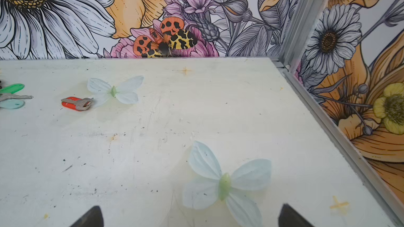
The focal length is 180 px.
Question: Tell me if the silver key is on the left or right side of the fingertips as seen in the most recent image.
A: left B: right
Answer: A

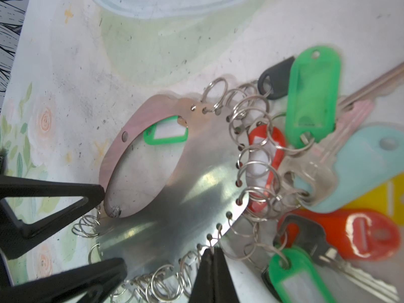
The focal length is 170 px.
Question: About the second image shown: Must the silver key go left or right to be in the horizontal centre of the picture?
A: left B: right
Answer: A

